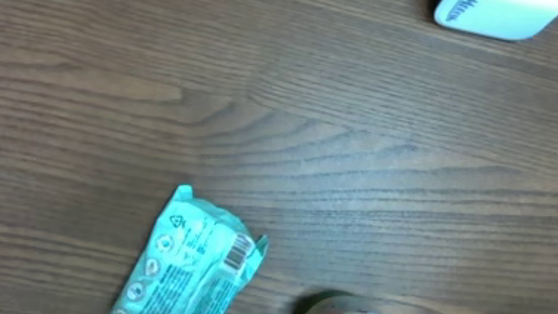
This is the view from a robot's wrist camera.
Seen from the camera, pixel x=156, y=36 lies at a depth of 37.1 centimetres.
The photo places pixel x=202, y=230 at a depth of 33.8 centimetres.
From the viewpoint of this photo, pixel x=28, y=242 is 34.8 centimetres away.
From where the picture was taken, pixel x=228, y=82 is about 37.1 centimetres away.
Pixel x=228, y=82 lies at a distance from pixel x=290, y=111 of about 5.2 centimetres.
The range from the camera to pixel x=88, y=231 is 35.1 centimetres.
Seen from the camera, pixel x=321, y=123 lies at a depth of 37.4 centimetres.
